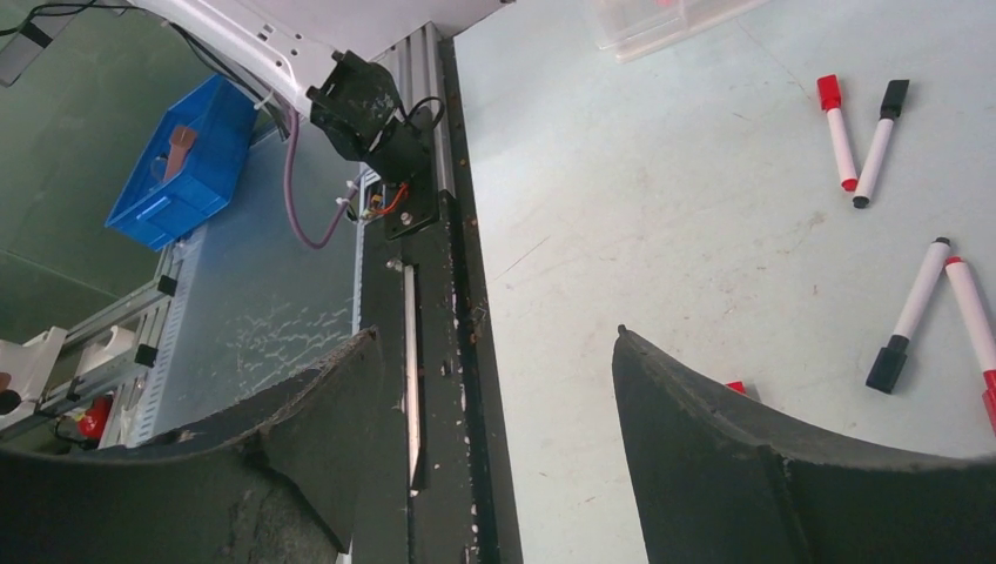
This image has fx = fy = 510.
Q: In which horizontal direction in the image should the gripper be moved to increase its clearance from the black-capped white marker at column 897, row 88?
A: left
B: right
A: A
Q: In this frame, does nudging the gripper right put more distance between it and the red-capped marker at column 828, row 85?
A: No
B: Yes
A: A
